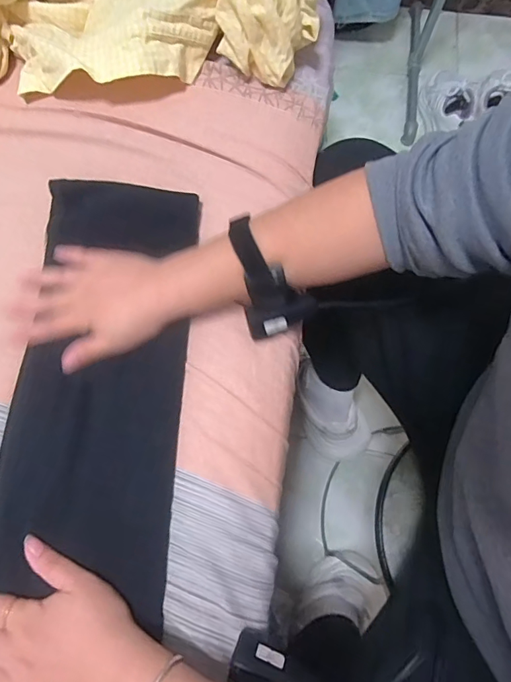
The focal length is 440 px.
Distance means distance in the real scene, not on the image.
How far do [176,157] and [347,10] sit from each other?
0.950m

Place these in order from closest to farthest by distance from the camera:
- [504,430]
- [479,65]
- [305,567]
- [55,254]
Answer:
[504,430] → [55,254] → [305,567] → [479,65]

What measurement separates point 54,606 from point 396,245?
1.298ft

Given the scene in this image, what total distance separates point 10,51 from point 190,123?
0.847 feet

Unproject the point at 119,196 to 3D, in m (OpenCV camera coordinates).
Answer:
(-0.140, -0.150, 0.425)

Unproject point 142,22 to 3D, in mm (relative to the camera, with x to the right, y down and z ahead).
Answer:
(-125, -351, 435)

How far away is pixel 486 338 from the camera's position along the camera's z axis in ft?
1.563

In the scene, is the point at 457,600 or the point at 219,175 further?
the point at 219,175

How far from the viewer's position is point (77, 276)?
0.428 m

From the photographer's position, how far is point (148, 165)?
0.457 meters

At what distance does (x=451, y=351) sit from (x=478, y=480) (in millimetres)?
221

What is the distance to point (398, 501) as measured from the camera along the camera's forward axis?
578 mm

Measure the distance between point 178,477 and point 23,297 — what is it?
0.781 ft

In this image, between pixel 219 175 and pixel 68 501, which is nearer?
pixel 68 501

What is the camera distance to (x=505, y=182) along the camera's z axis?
0.856 ft

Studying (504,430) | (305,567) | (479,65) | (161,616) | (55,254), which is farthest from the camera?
(479,65)

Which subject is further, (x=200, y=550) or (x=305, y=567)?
(x=305, y=567)

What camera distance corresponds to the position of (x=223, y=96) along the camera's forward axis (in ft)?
1.600

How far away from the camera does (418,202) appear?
30.7 centimetres

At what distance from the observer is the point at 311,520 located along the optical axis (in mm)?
822

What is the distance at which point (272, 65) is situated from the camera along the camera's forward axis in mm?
473

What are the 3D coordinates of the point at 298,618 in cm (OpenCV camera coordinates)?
(5.8, 39.1, 68.4)

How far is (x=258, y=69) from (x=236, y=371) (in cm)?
35.6
